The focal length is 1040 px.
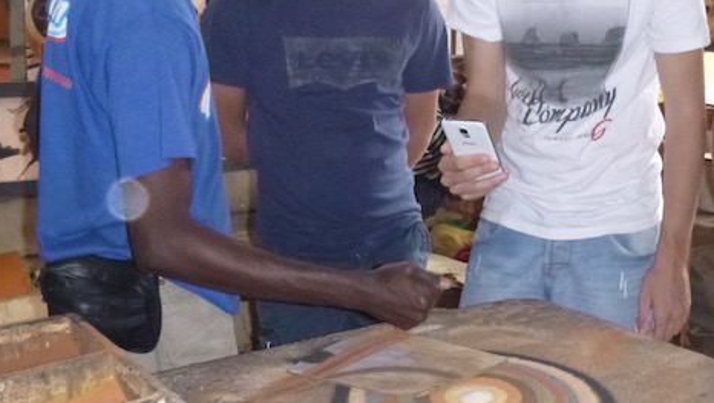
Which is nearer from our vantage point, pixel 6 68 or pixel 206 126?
pixel 206 126

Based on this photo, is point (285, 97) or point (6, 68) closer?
point (285, 97)

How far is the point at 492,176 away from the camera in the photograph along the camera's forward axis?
221 cm

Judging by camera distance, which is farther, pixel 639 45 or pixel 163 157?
pixel 639 45

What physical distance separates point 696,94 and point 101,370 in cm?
144

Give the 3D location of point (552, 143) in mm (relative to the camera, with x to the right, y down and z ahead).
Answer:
(438, -130, 2311)

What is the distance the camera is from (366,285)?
188cm

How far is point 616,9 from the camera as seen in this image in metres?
2.25

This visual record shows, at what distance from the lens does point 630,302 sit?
92.9 inches

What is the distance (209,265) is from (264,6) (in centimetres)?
96

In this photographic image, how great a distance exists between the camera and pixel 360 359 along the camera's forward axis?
1.87 meters

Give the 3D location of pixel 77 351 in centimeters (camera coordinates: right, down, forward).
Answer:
(-45, 24, 171)

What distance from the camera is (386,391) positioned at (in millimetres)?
1724

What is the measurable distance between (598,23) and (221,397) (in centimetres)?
117

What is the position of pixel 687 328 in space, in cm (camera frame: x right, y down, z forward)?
(147, 57, 455)

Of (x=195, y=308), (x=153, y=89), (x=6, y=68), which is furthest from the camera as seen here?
(x=6, y=68)

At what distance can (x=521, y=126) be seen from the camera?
236cm

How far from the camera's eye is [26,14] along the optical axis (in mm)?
3737

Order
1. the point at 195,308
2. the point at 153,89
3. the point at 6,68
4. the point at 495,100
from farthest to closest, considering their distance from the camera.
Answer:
the point at 6,68 → the point at 495,100 → the point at 195,308 → the point at 153,89

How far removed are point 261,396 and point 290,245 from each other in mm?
860

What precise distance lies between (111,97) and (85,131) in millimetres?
144

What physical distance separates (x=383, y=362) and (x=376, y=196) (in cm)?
79

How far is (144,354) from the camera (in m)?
1.99
